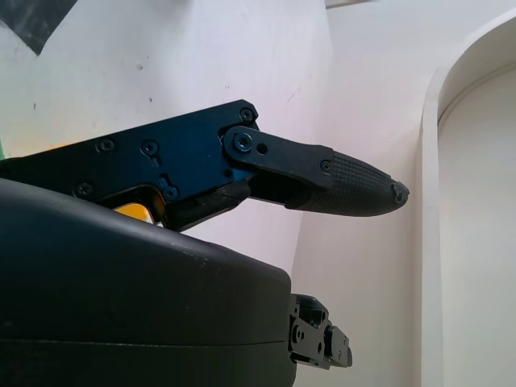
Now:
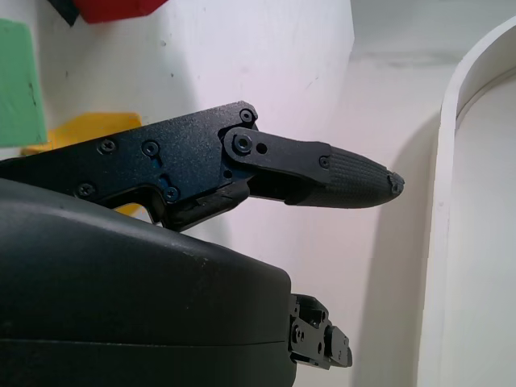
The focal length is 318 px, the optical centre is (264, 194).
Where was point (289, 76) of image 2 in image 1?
[271, 91]
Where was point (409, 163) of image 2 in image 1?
[395, 167]
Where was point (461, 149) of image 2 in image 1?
[444, 154]
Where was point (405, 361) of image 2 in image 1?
[405, 373]
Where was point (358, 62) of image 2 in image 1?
[338, 73]
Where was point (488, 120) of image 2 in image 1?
[468, 125]
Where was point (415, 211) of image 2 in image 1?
[404, 219]
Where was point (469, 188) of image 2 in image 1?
[455, 192]
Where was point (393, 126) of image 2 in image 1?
[376, 135]
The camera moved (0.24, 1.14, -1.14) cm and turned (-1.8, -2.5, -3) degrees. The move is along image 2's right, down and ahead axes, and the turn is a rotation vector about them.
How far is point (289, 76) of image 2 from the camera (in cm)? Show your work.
Same point in image 1: (271, 91)
Lens distortion: small
With the camera's turn undone = (271, 91) rotated by (1.8, 2.5, 3) degrees = (291, 80)
Parallax in y = 80 - 76 = 4 px, too small to triangulate
Depth: about 50.7 cm
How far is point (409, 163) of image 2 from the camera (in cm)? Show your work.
Same point in image 1: (395, 167)
Lens distortion: small
With the camera's turn undone = (395, 167) rotated by (1.8, 2.5, 3) degrees = (413, 164)
Parallax in x = 413 - 409 = 4 px, too small to triangulate
Depth: about 71.4 cm
